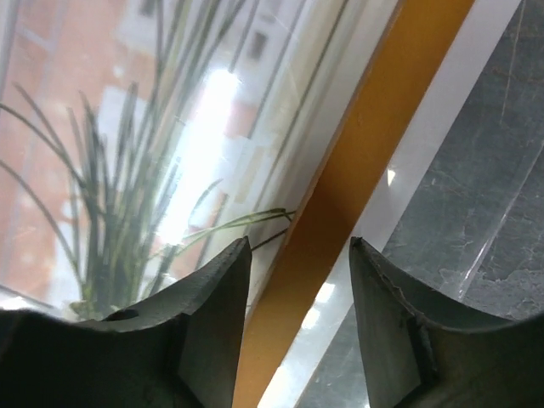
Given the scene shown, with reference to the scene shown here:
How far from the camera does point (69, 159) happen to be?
0.160 meters

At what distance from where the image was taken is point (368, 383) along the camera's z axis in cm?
10.9

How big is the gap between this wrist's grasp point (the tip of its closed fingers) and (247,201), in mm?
29

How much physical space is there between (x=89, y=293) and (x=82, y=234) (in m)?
0.030

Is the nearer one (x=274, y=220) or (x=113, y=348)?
(x=113, y=348)

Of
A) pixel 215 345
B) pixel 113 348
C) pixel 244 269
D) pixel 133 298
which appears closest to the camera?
pixel 113 348

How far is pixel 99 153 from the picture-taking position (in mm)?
157

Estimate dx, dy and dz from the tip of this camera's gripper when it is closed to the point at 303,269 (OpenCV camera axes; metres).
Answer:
(0.001, 0.007, -0.011)

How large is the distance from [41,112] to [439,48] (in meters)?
0.152

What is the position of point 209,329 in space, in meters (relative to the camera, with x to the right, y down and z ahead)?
(-0.014, 0.029, 0.085)

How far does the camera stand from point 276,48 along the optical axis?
0.447 ft

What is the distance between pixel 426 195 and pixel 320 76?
0.065 meters

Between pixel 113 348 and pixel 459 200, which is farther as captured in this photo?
pixel 459 200

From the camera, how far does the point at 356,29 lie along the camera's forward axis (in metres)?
0.131

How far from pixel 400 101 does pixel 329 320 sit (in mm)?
102

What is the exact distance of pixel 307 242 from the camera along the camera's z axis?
0.439 ft

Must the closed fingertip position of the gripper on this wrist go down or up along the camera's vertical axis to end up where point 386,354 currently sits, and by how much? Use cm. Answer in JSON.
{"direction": "down", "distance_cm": 1.8}

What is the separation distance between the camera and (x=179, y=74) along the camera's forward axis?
14.4cm

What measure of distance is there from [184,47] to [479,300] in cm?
16.4

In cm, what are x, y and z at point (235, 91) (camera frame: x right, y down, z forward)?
(-1.4, -4.3, 14.3)

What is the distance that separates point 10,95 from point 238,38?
3.74 inches

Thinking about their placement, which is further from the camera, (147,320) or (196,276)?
(196,276)

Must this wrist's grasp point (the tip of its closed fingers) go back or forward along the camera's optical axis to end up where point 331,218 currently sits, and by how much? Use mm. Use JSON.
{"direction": "back", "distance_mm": 18}

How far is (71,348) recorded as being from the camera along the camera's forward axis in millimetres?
42

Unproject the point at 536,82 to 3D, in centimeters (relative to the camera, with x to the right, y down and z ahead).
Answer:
(10.1, -4.6, 13.1)

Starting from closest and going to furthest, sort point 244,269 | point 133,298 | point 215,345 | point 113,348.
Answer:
point 113,348 < point 215,345 < point 244,269 < point 133,298

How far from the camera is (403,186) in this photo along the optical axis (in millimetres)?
147
